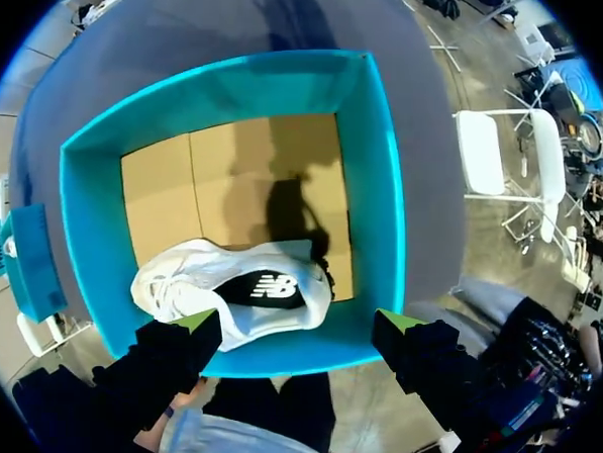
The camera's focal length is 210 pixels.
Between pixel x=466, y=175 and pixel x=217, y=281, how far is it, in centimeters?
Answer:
Estimated: 92.6 centimeters.
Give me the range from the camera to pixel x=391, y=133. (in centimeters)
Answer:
Approximately 15.0 centimeters.
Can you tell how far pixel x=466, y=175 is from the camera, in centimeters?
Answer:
Estimated at 66.2 centimeters.
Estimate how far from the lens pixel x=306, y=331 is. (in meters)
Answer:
I'd estimate 0.246 meters.
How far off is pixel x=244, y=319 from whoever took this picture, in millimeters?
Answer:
Depth: 232 millimeters.
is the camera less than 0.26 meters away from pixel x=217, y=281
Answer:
Yes
